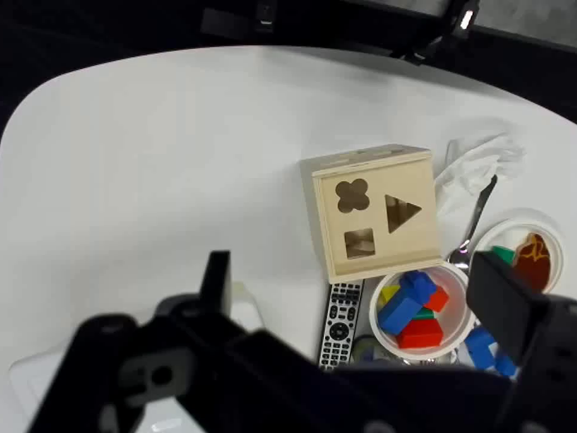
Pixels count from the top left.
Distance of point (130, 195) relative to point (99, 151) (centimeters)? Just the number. 7.5
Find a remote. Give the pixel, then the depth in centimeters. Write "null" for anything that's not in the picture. (339, 328), 68.4 centimeters
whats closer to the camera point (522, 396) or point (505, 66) point (522, 396)
